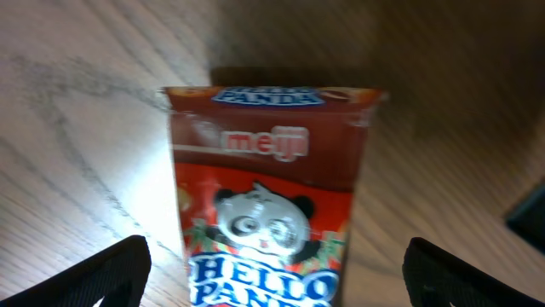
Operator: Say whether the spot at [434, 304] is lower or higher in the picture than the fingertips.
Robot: lower
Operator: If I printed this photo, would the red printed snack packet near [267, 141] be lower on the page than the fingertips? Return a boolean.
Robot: false
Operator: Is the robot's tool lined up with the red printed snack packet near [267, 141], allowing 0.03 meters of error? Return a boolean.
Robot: false
